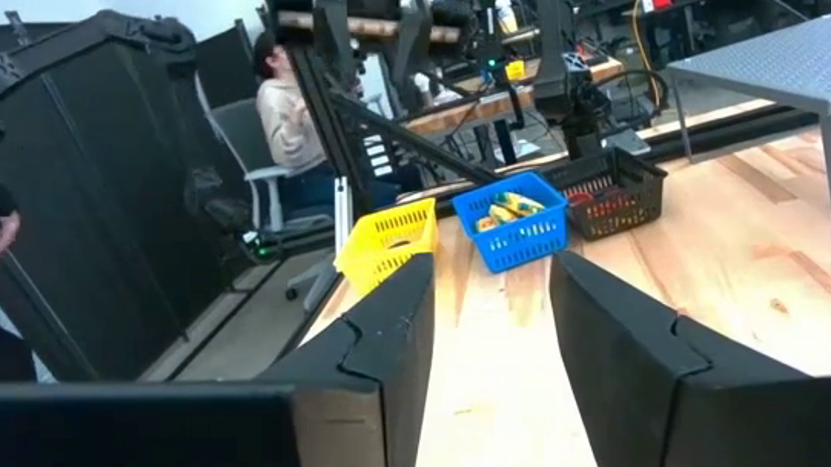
lateral correction for the blue bin at (x=524, y=241) (mm; use signs: + is right):
+63
distance camera to the blue bin at (x=524, y=241) (mm):
544
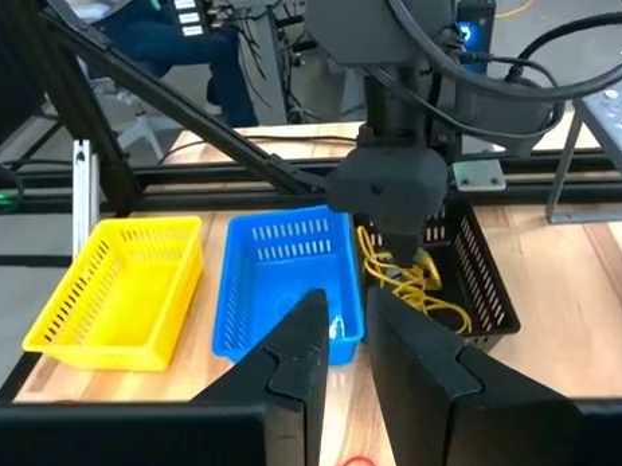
lateral correction for the blue bin at (x=290, y=249) (mm; use signs: + is right):
-34
distance camera to the blue bin at (x=290, y=249) (mm):
446
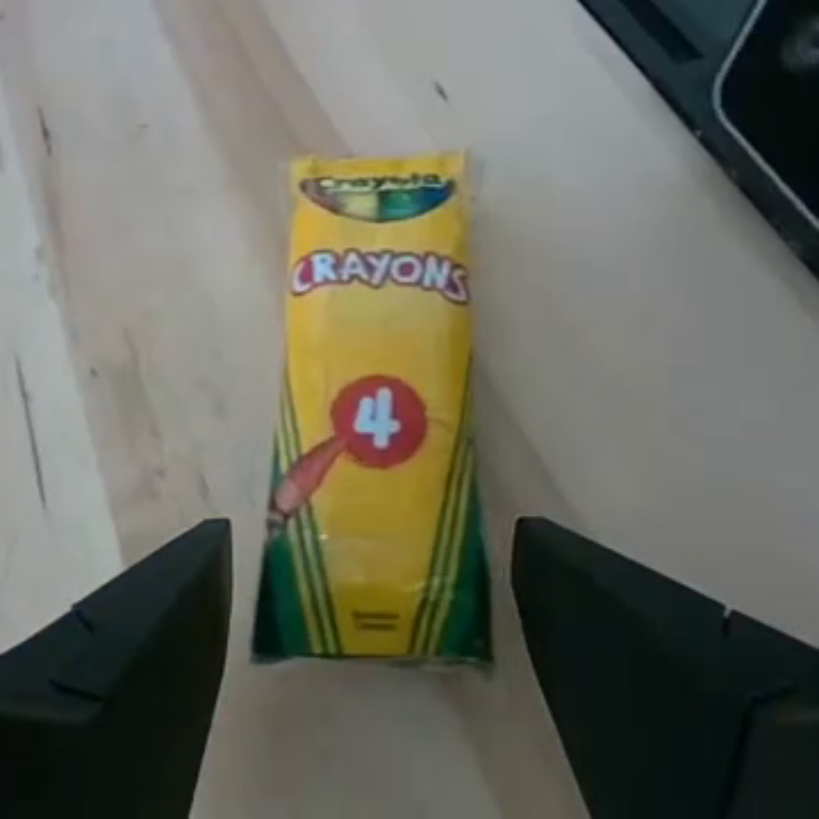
lateral correction for the yellow crayon pack at (x=376, y=578) (mm; count right as positive):
-1
distance camera to the yellow crayon pack at (x=376, y=578) (mm):
97
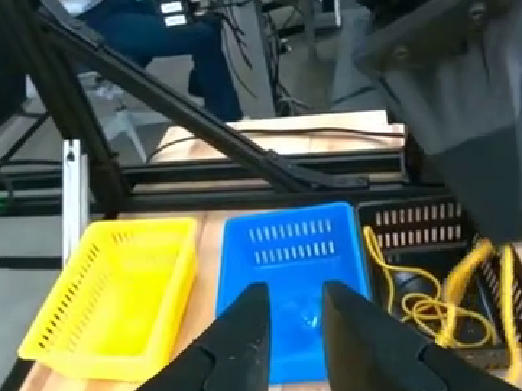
lateral correction for the black bin at (x=427, y=236) (mm; use signs: + is right):
+139
distance camera to the yellow bin at (x=103, y=333) (mm):
435
